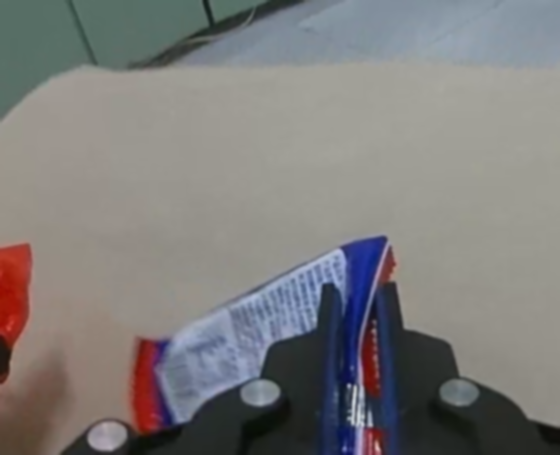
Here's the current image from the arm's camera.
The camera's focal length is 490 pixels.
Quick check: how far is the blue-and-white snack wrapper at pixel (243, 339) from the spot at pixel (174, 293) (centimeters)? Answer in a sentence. Taking depth into account, the blue-and-white snack wrapper at pixel (243, 339) and the spot at pixel (174, 293) are 10.1 centimeters apart.
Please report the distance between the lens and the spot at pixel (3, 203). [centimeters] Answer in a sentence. The depth of the spot at pixel (3, 203) is 33.3 centimeters.
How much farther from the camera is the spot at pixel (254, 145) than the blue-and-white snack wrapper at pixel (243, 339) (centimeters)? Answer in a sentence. The distance from the camera to the spot at pixel (254, 145) exceeds that to the blue-and-white snack wrapper at pixel (243, 339) by 15.4 centimeters.
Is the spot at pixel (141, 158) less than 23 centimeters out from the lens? No
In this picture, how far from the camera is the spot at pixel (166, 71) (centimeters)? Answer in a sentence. The estimated depth of the spot at pixel (166, 71) from the camera is 40.4 centimeters.
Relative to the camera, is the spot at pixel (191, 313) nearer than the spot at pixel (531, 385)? No
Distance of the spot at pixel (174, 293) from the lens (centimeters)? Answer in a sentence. The spot at pixel (174, 293) lies at roughly 23.7 centimeters from the camera.
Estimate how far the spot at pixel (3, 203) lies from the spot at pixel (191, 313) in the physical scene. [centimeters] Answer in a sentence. The estimated distance from the spot at pixel (3, 203) to the spot at pixel (191, 313) is 21.0 centimeters.
